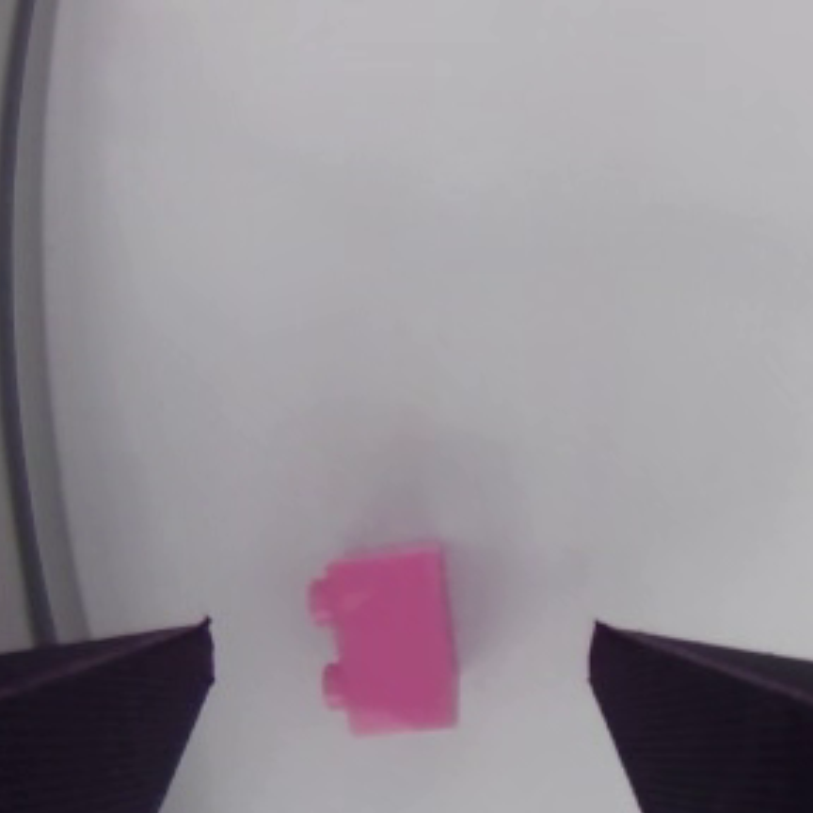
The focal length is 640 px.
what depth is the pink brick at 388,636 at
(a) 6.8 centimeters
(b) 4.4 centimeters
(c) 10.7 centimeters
(c) 10.7 centimeters
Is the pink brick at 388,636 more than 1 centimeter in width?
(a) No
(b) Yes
(b) Yes
